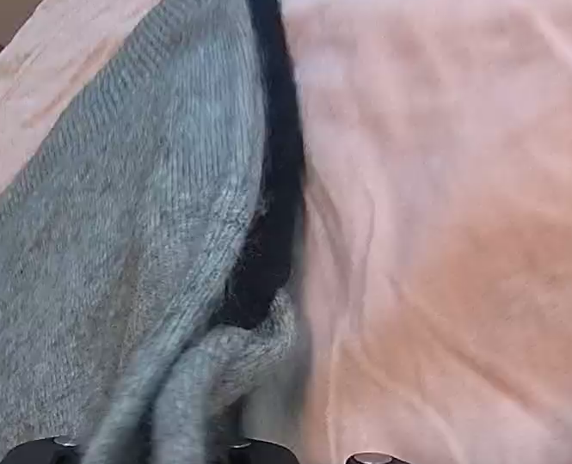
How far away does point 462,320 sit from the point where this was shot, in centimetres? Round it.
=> 12 cm
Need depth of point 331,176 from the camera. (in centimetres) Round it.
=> 17 cm
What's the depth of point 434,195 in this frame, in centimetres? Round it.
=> 14 cm
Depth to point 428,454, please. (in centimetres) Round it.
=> 11 cm
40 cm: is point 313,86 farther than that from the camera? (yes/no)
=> No
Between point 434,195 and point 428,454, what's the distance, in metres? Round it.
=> 0.06 m
